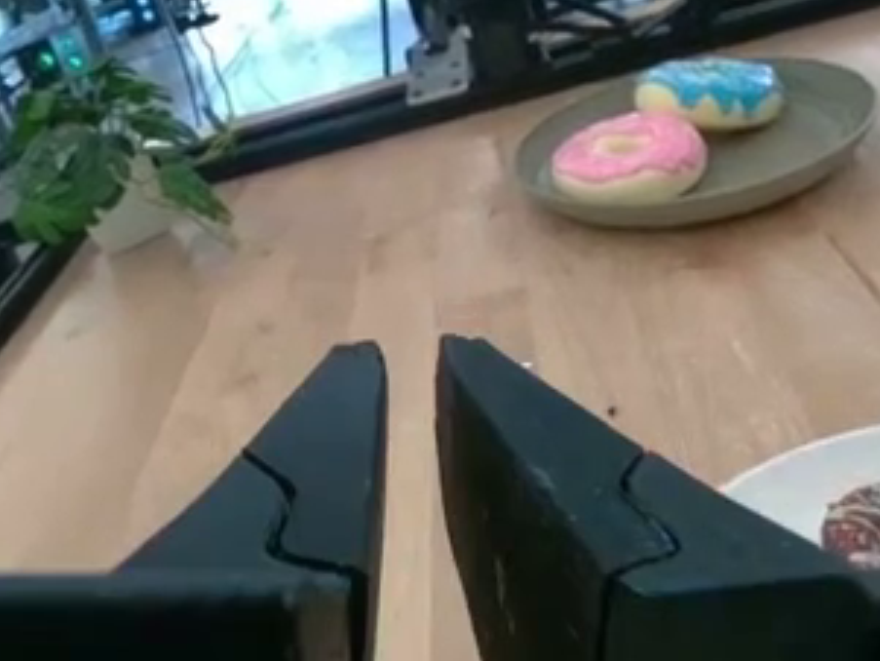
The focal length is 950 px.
The pink-iced donut @ (630, 150) measures eight centimetres across.
Along the camera's viewing axis, the pink-iced donut @ (630, 150) is forty-nine centimetres out.
From where the picture was taken, the blue-iced donut @ (711, 95) is about fifty centimetres away.
The scene depth at the grey plate is forty-eight centimetres.
